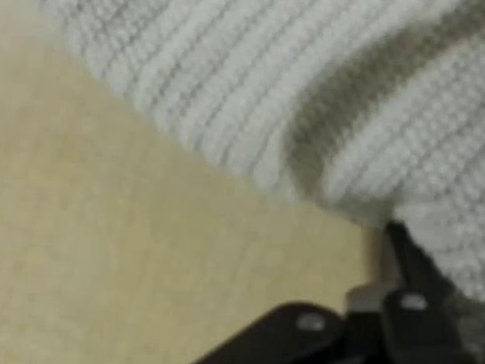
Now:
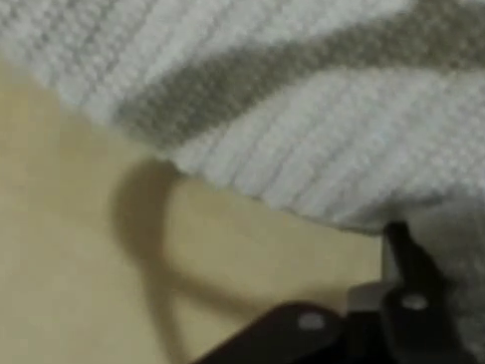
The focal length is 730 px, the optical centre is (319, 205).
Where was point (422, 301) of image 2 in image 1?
on the gripper
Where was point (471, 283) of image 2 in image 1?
moved
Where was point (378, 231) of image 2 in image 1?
on the gripper
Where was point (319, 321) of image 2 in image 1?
on the gripper
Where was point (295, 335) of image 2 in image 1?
on the gripper
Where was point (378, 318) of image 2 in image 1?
on the gripper
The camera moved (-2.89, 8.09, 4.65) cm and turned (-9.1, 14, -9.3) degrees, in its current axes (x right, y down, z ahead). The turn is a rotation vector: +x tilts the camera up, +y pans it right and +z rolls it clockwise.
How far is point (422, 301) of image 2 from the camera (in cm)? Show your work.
In image 1: it moves with the camera, so can't triangulate
Depth by eye: about 12.9 cm
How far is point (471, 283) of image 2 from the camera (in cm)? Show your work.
In image 1: it moved, so can't triangulate
Depth by eye: about 14.9 cm
